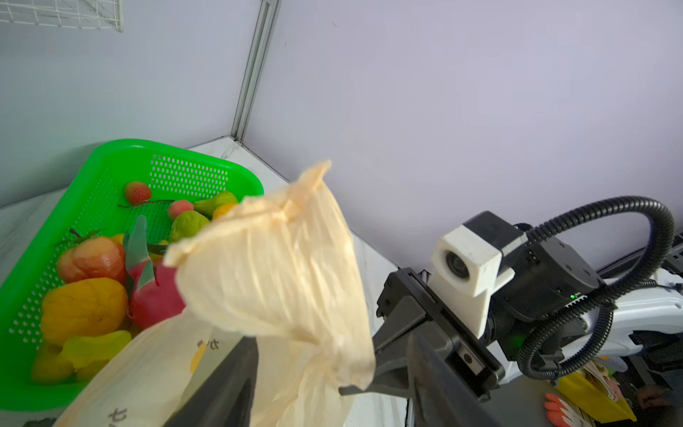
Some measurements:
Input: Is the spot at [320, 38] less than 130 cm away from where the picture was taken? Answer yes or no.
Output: Yes
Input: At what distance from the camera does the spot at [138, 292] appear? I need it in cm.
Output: Roughly 26.5 cm
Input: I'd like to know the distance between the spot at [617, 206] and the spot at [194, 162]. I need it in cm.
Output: Roughly 56.3 cm
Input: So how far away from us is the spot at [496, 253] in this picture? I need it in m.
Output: Roughly 0.138 m
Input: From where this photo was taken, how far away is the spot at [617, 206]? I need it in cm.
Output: Roughly 15.0 cm
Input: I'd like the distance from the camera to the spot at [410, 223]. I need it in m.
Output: Roughly 0.711 m
